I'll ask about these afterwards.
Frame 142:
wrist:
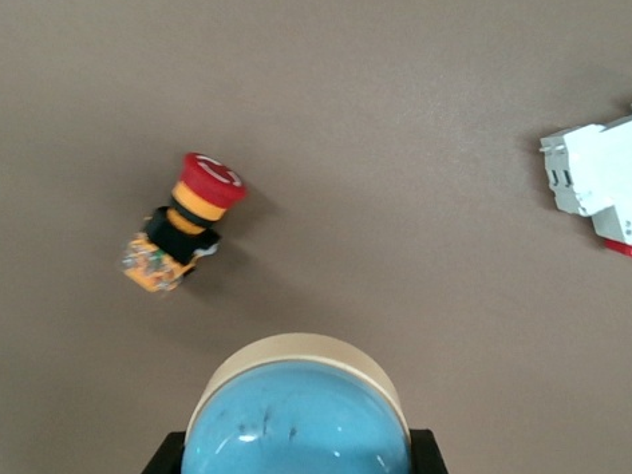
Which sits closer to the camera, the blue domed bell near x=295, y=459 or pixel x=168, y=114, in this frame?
Weighing the blue domed bell near x=295, y=459 against pixel x=168, y=114 for camera distance, the nearer is the blue domed bell near x=295, y=459.
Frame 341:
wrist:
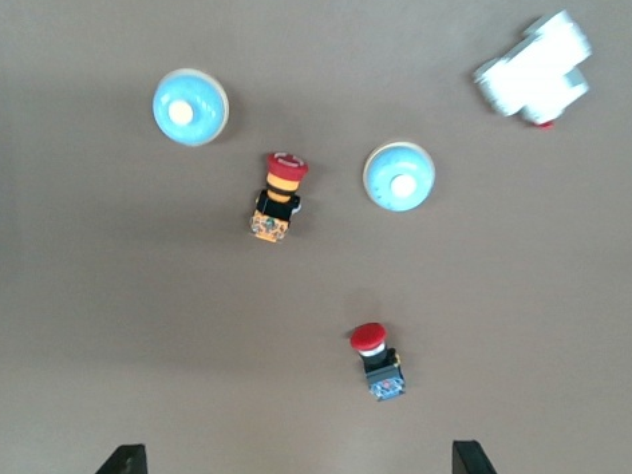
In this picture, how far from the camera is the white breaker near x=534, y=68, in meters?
The estimated depth of the white breaker near x=534, y=68 from the camera is 0.422 meters.
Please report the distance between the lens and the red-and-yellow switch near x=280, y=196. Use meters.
From where the picture was taken, the red-and-yellow switch near x=280, y=196 is about 0.475 meters away.
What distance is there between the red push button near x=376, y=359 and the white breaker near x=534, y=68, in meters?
The Euclidean distance from the red push button near x=376, y=359 to the white breaker near x=534, y=68 measures 0.306 meters.
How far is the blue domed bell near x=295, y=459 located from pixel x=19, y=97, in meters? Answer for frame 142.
The direct distance between the blue domed bell near x=295, y=459 and pixel x=19, y=97 works out to 0.290 meters.
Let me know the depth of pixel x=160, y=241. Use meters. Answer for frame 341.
Pixel x=160, y=241 lies at roughly 0.521 meters from the camera.
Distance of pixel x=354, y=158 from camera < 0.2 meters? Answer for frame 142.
No
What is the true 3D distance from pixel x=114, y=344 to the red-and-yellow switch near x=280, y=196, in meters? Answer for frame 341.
Between pixel x=114, y=344 and the red-and-yellow switch near x=280, y=196, the distance is 0.256 meters.
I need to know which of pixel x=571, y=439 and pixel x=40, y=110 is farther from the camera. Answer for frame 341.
Between pixel x=571, y=439 and pixel x=40, y=110, the greater distance from the camera belongs to pixel x=571, y=439.
